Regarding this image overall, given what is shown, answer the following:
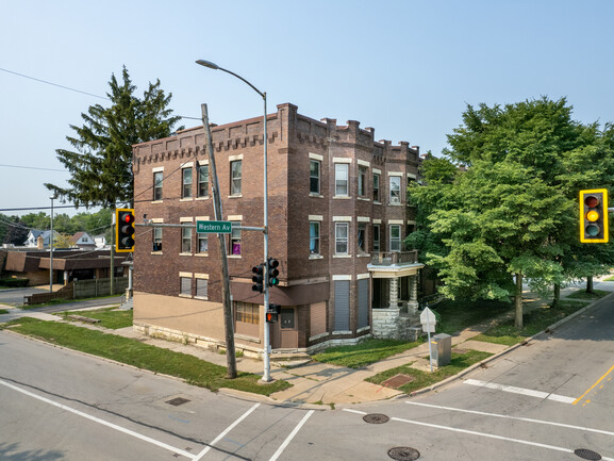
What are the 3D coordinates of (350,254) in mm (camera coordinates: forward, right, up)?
(22347, 2541, -1416)

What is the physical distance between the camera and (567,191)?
21891 millimetres

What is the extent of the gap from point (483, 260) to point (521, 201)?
12.2 feet

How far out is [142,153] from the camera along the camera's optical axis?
26.9 m

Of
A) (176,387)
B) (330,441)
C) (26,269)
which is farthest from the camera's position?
(26,269)

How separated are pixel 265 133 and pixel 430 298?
2072cm

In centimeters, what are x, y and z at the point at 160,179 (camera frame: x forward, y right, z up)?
(2590, -967, 337)

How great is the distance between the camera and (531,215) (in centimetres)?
1968

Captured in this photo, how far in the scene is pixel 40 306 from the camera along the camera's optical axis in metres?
37.0

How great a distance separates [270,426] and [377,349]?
993cm

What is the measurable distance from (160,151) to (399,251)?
55.3 ft

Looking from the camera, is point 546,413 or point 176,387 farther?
point 176,387

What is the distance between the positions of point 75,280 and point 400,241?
35115 millimetres

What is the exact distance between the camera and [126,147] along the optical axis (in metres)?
36.5

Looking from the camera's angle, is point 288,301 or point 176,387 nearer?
point 176,387

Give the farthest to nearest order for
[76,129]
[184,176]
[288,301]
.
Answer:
[76,129], [184,176], [288,301]

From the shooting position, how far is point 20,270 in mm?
49368

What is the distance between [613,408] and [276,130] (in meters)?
17.9

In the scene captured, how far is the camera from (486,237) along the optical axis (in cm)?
2070

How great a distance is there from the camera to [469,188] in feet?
70.0

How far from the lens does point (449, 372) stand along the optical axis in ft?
53.2

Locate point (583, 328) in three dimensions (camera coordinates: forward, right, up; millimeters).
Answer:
(23460, 17196, -6081)

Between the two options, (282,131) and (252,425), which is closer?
(252,425)
